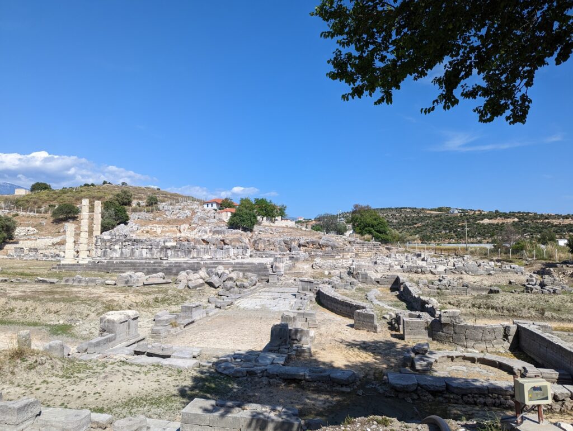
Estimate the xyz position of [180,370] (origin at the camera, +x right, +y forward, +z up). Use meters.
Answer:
(-2.42, 7.74, -3.54)

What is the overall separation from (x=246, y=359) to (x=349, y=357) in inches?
112

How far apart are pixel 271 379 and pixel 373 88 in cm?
629

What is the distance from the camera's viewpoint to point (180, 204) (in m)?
74.2

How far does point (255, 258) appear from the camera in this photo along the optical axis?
34656 mm

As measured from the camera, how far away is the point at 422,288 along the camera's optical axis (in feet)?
65.8

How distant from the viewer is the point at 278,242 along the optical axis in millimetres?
46531

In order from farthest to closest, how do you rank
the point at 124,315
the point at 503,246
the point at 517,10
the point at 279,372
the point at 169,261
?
the point at 503,246 → the point at 169,261 → the point at 124,315 → the point at 279,372 → the point at 517,10

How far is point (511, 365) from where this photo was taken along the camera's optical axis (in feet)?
26.4

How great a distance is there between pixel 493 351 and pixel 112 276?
877 inches

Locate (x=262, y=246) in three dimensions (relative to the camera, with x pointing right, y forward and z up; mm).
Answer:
(-3308, 46156, -4259)

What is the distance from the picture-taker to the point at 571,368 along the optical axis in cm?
755

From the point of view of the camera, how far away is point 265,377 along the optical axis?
758 cm

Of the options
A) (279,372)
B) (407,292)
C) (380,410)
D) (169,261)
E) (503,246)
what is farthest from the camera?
(503,246)

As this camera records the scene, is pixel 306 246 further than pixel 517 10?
Yes

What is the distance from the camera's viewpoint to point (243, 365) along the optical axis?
8062mm

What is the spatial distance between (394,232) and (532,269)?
42.9 metres

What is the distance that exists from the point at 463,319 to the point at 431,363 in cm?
478

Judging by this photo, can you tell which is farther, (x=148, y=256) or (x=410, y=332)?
(x=148, y=256)

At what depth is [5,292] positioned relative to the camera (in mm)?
15719

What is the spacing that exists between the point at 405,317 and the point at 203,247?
29038 millimetres

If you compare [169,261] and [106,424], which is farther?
[169,261]

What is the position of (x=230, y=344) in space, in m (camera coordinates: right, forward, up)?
(-1.72, 10.50, -4.00)
